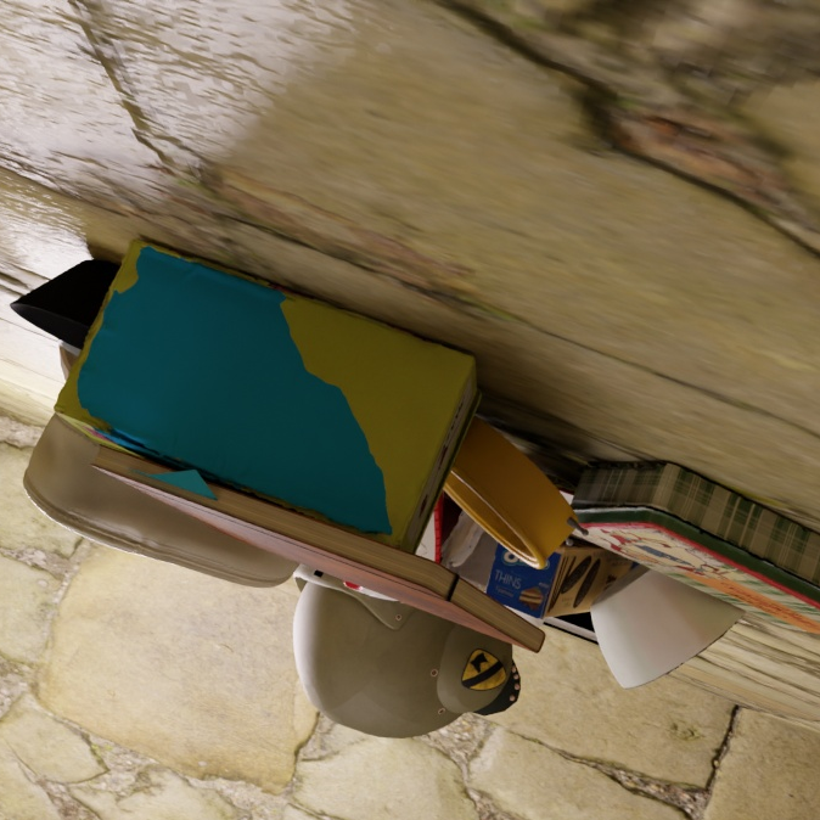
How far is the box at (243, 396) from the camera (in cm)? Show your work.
Edge pixels: (91, 328), (453, 457)
Real size ≈ 22.4 cm
Size in pixels = √((453 − 91)² + (457 − 328)²) = 384 px
Focal length ≈ 1120 px
Distance from the camera = focal length × real size ÷ size in pixels = 1120 × 22.4 ÷ 384 = 65.3 cm
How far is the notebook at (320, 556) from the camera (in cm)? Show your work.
Edge pixels: (94, 461), (541, 630)
Real size ≈ 27.5 cm
Size in pixels = √((541 − 94)² + (630 − 461)²) = 478 px
Distance from the camera = focal length × real size ÷ size in pixels = 1120 × 27.5 ÷ 478 = 64.4 cm
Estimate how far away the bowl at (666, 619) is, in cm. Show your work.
Edge pixels: (622, 687), (728, 604)
Real size ≈ 10.3 cm
Size in pixels = √((728 − 622)² + (687 − 604)²) = 135 px
Distance from the camera = focal length × real size ÷ size in pixels = 1120 × 10.3 ÷ 135 = 85.5 cm
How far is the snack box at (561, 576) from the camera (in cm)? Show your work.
Edge pixels: (488, 576), (630, 567)
Real size ≈ 11.6 cm
Size in pixels = √((630 − 488)² + (576 − 567)²) = 142 px
Distance from the camera = focal length × real size ÷ size in pixels = 1120 × 11.6 ÷ 142 = 91.5 cm
